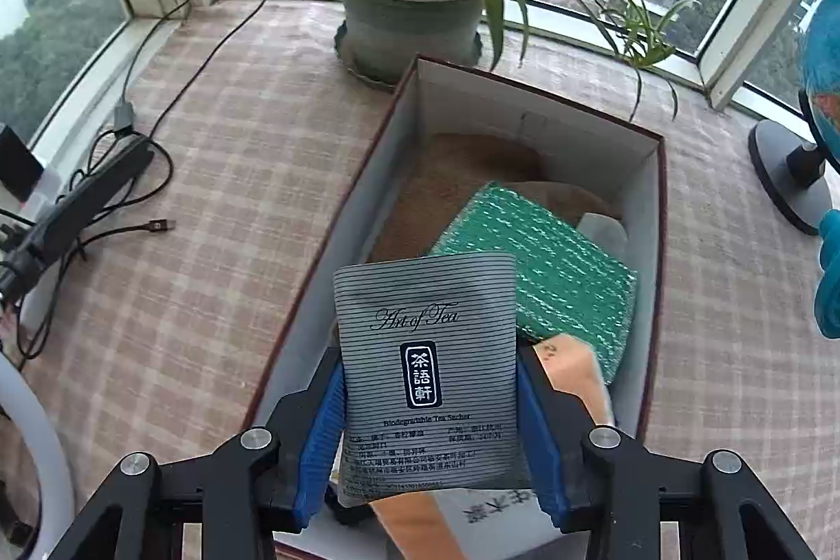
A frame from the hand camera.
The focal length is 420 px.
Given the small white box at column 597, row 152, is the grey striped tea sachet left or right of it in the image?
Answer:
Left
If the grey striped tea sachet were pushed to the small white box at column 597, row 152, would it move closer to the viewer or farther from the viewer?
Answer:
Farther
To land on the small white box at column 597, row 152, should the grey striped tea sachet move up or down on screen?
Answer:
Up
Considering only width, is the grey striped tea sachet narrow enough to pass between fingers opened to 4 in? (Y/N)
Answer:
Y
